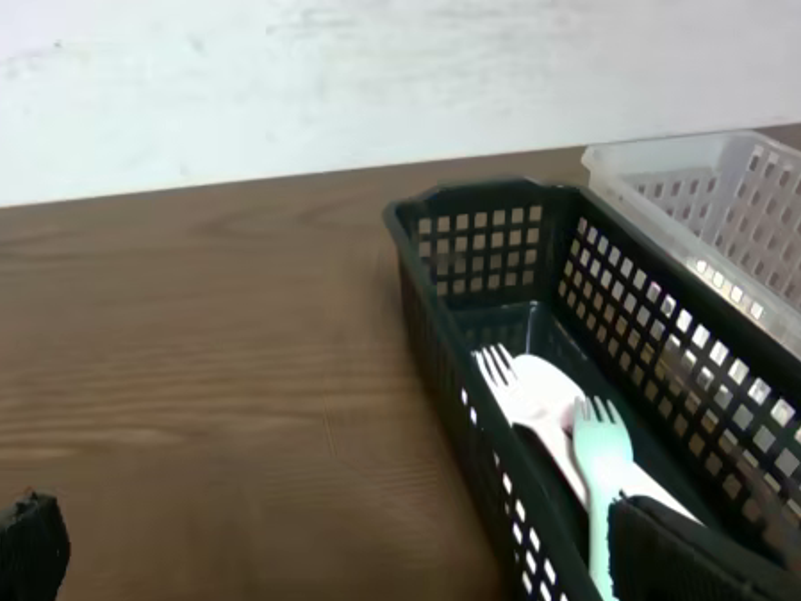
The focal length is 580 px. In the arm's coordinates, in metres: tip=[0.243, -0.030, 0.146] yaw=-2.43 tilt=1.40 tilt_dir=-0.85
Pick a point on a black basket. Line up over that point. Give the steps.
Black basket: at (468, 250)
Where the gripper would land: below the image
Error right in the image ≈ 0.087 m
Error up in the image ≈ 0.271 m
Image right, in the arm's axes = (cos(yaw), sin(yaw)) = (cos(-2.43), sin(-2.43)) = (-0.757, -0.653)
Image up, in the arm's axes = (-sin(yaw), cos(yaw)) = (0.653, -0.757)
Move = error right × image right + error up × image up = 0.087 × (-0.757, -0.653) + 0.271 × (0.653, -0.757) = (0.111, -0.262) m
Goal = tip + move = (0.243, -0.030) + (0.111, -0.262) = (0.354, -0.292) m
Length of the move = √(0.111² + (-0.262)²) = 0.285 m
Already lined up (within 0.02 m)? 0.285 ≥ 0.02, so no
